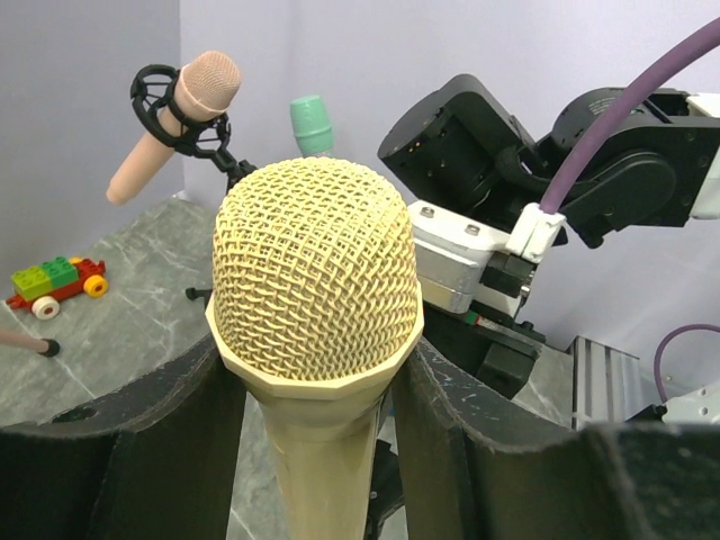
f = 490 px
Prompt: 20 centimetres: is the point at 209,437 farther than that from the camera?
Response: no

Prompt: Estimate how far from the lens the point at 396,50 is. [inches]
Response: 24.7 inches

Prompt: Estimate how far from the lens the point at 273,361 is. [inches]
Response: 3.8 inches

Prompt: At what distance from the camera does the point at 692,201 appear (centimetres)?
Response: 26.3 centimetres

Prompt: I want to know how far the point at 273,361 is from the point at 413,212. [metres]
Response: 0.126 metres

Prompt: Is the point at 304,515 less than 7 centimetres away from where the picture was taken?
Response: no

